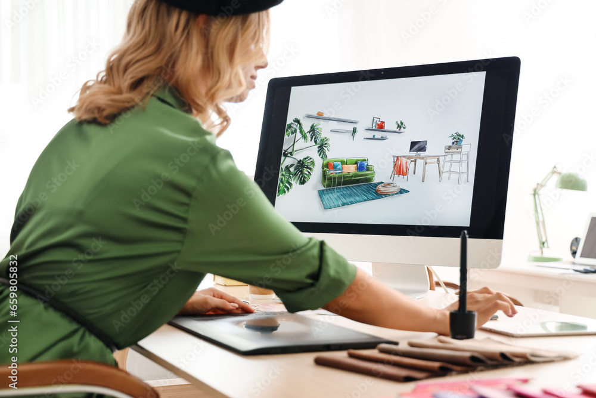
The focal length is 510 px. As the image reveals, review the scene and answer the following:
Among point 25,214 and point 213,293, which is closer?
point 25,214

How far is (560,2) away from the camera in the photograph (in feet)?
9.78

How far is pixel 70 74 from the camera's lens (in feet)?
7.89

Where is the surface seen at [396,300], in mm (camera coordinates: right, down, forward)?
(157, 162, 810)

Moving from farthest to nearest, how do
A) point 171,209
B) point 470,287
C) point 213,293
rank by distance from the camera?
point 470,287, point 213,293, point 171,209

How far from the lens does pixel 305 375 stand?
62 cm

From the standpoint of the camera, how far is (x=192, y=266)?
722mm

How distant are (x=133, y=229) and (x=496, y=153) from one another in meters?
0.75

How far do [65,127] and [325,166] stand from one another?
0.60 m

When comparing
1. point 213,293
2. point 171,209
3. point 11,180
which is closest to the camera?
point 171,209

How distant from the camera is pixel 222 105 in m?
1.08

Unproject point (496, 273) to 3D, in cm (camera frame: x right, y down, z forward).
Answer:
(101, 38, 256)

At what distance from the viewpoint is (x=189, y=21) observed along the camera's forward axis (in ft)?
2.81

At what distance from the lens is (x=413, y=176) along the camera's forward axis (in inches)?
44.8

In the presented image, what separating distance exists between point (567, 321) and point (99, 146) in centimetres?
90

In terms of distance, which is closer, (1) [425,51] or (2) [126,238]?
(2) [126,238]

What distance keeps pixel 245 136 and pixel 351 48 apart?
100cm

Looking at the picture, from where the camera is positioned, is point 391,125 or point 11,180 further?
point 11,180

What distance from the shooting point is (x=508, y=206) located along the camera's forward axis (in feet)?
10.0

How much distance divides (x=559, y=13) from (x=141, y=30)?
9.46ft

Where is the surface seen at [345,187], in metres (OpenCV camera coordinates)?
(0.11, -0.03, 1.21)

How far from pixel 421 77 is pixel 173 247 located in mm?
741

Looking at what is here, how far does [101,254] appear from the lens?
71 cm
